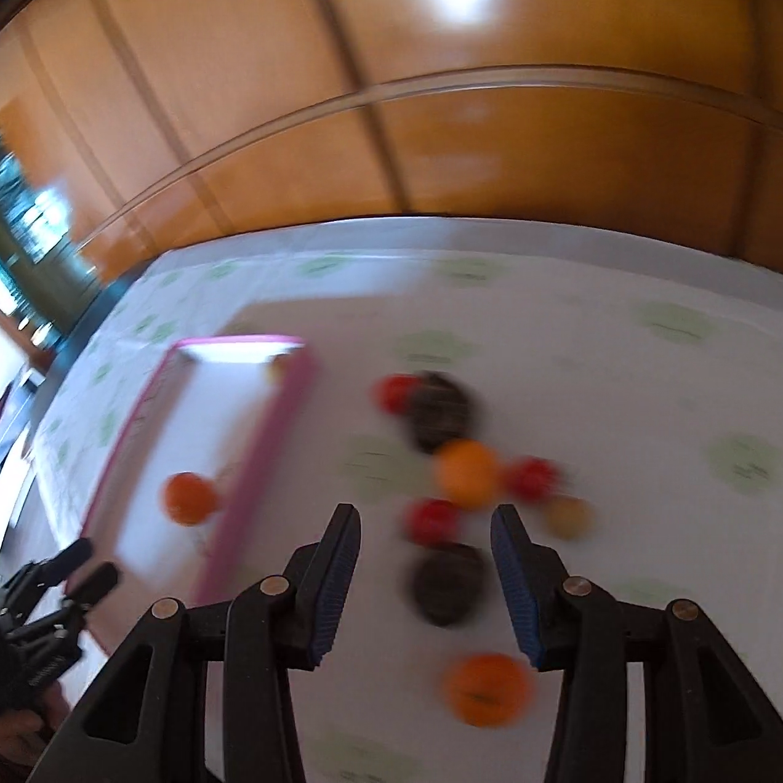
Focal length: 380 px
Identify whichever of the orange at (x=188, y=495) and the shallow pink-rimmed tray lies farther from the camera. the shallow pink-rimmed tray
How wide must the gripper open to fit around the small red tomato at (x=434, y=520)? approximately 2.7 cm
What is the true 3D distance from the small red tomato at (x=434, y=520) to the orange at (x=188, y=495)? approximately 17.0 cm
